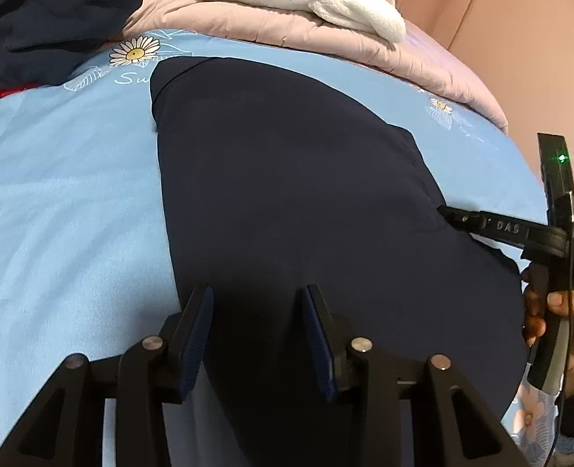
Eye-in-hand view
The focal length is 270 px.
Let me know the depth of the spot at pixel (437, 103). -> It's about 42.3 cm away.
The spot at pixel (178, 181): more than 30 cm from the lens or not? Write 1 for yes and 0 for no. -> 0
Which is nearest the camera out of the spot at pixel (404, 96) and the spot at pixel (160, 59)? -> The closer one is the spot at pixel (160, 59).
the depth at the spot at pixel (303, 395)? -> 11.3 cm from the camera.
How far is the spot at pixel (458, 186) from me, looking through this camera? -> About 27.0 cm.
